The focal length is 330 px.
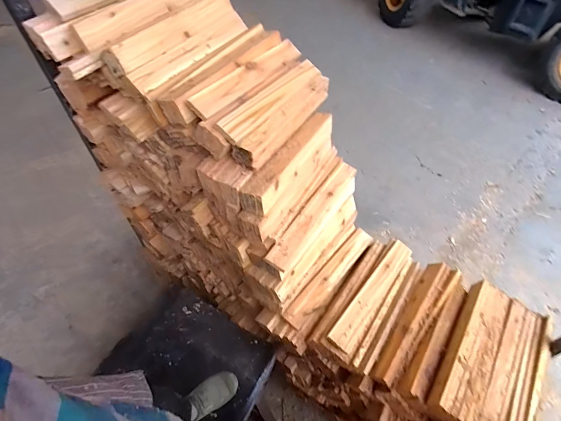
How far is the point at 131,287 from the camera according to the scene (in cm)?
213.8

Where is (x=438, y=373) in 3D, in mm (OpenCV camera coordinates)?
(479, 497, 995)

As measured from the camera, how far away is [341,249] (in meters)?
1.285

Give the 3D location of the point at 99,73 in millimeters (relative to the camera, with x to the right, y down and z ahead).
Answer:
(-533, -405, 965)

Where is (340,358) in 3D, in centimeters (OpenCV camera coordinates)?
(19.2, 47.2, 104.2)

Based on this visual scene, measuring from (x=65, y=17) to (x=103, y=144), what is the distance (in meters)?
0.405

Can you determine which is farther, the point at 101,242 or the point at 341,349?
the point at 101,242

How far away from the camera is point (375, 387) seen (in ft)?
3.477

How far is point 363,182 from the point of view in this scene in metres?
2.813

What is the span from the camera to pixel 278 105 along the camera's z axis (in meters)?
1.007

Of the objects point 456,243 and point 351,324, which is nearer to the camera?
point 351,324

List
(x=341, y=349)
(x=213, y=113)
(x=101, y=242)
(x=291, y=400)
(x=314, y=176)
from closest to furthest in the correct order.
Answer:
1. (x=213, y=113)
2. (x=341, y=349)
3. (x=314, y=176)
4. (x=291, y=400)
5. (x=101, y=242)

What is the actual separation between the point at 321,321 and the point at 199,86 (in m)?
0.859

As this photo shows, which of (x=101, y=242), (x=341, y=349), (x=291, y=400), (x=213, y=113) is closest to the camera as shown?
(x=213, y=113)

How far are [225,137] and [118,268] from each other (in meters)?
1.769

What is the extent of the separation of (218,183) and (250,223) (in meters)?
0.146

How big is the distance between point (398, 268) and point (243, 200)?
679 mm

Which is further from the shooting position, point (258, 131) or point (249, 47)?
point (249, 47)

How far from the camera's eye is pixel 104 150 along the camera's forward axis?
1.216m

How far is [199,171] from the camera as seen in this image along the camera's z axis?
3.042 feet

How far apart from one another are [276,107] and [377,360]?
34.23 inches

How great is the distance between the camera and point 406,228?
100.61 inches

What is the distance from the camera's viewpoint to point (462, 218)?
2.615 meters
